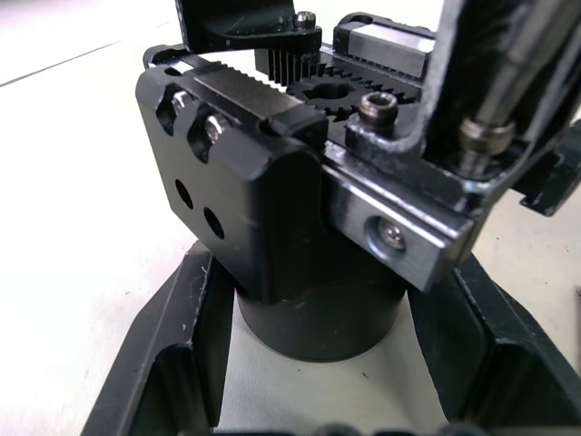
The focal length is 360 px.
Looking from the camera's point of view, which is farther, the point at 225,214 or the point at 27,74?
the point at 27,74

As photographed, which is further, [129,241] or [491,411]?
[129,241]

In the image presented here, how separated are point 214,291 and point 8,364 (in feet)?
0.216

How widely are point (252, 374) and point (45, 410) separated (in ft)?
0.158

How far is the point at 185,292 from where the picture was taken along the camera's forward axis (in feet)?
0.207

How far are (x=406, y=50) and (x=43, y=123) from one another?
0.582 ft

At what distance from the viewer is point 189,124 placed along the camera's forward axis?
5.4 centimetres

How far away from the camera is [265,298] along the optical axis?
0.058 m

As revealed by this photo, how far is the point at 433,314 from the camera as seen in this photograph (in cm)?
7.3

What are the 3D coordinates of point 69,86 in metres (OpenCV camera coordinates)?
(-0.126, -0.073, 0.201)

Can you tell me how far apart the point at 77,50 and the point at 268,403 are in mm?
263

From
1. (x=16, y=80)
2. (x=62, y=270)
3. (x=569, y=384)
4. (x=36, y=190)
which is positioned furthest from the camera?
(x=16, y=80)

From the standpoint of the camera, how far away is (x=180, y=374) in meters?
0.058

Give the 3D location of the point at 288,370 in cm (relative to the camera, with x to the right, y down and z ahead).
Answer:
(0.0, 3.9, 8.9)

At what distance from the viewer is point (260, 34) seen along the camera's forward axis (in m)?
0.071

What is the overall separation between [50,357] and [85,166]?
83 millimetres

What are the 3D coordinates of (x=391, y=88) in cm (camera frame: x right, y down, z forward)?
(1.9, -2.3, 6.5)

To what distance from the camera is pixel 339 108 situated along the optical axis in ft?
0.197

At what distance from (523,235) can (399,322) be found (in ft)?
0.192

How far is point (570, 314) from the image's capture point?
3.84 inches

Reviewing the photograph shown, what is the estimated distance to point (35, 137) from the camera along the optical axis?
163 millimetres

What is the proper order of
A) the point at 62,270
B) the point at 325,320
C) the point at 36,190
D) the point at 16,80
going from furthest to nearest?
the point at 16,80 → the point at 36,190 → the point at 62,270 → the point at 325,320

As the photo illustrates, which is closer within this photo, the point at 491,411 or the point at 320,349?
the point at 491,411
